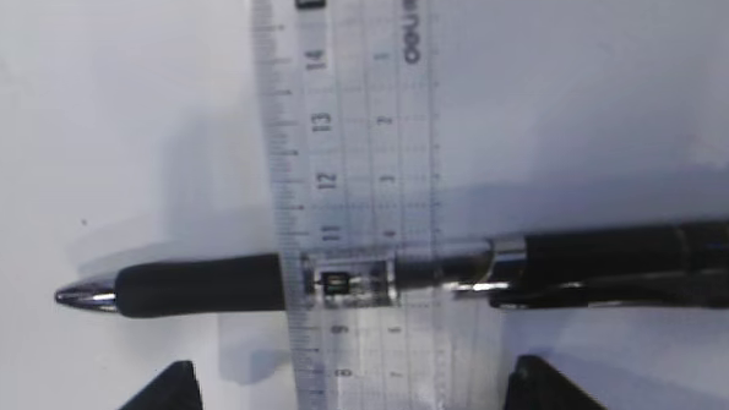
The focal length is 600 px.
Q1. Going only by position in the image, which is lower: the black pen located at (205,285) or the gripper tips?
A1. the gripper tips

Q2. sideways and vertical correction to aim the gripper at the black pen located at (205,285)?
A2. left 28 mm; up 17 mm

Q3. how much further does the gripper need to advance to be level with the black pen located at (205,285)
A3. 7 mm

